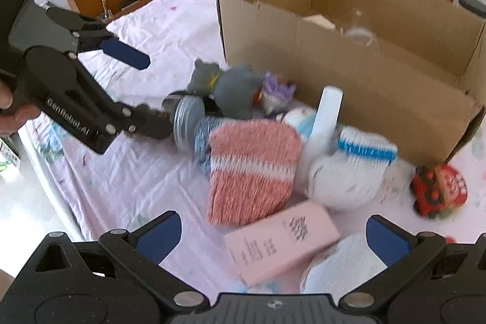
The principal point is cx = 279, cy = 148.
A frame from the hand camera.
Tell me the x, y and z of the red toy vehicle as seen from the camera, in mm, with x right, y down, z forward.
[147, 35, 228]
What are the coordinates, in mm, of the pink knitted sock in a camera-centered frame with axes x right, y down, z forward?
[-14, 6, 205]
